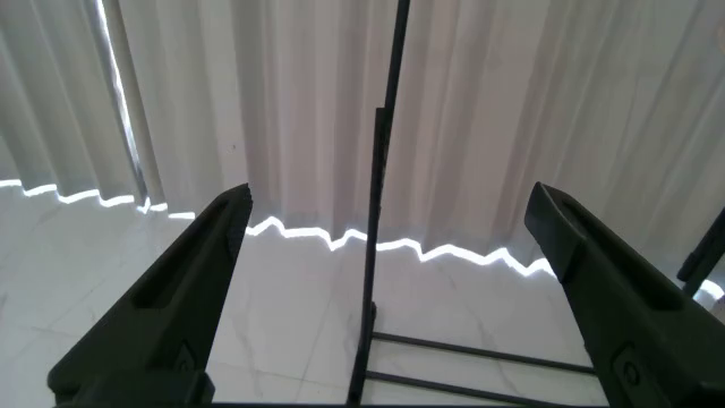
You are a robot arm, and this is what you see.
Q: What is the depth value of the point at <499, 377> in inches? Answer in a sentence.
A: From the viewpoint of this photo, the point at <499, 377> is 42.0 inches away.
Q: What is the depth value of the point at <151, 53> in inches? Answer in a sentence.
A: From the viewpoint of this photo, the point at <151, 53> is 47.2 inches away.
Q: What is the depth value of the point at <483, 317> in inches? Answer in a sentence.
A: From the viewpoint of this photo, the point at <483, 317> is 49.3 inches away.
